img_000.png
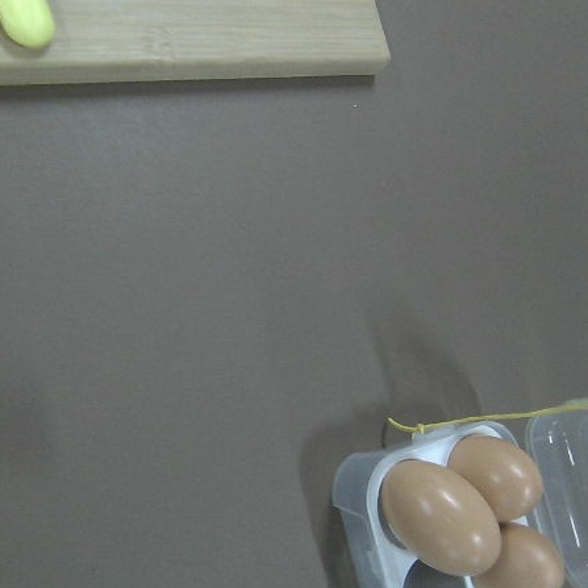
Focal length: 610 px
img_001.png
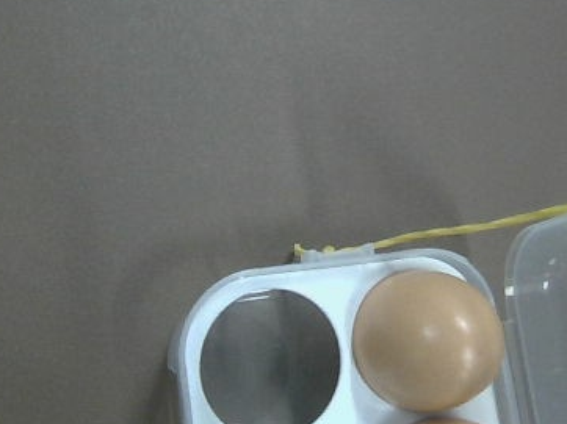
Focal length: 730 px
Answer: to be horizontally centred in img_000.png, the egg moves left.
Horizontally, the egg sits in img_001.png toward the right.
